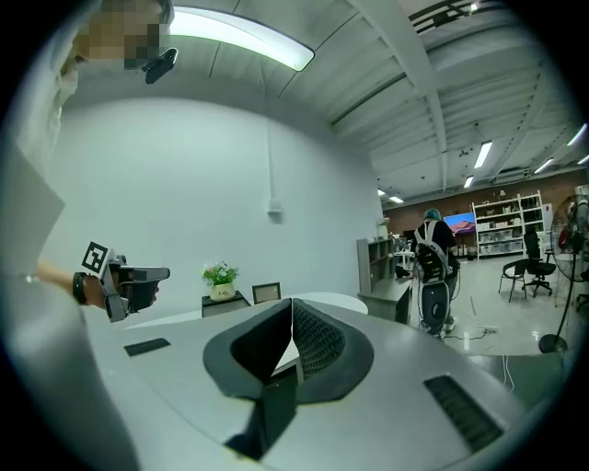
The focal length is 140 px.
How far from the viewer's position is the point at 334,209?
1.319m

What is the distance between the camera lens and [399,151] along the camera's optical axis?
1.985m

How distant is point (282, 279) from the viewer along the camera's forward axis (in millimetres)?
929

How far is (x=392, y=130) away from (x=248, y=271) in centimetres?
260.4

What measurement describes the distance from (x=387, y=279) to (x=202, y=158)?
2374mm

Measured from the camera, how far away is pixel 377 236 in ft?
5.490

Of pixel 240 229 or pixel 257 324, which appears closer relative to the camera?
pixel 257 324

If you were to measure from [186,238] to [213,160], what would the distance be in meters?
0.504

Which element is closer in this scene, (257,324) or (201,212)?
(257,324)

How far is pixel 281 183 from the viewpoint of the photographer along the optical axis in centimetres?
100.7

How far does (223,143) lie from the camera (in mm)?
782

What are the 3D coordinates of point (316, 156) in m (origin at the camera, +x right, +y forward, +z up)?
(0.217, 1.268, 0.742)

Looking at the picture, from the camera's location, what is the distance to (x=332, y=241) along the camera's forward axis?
1250mm

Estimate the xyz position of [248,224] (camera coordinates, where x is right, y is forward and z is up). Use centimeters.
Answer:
(-28.2, 84.2, 4.3)

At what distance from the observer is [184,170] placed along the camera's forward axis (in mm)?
645

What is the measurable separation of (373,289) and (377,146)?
2257mm

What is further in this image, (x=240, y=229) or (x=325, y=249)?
(x=325, y=249)
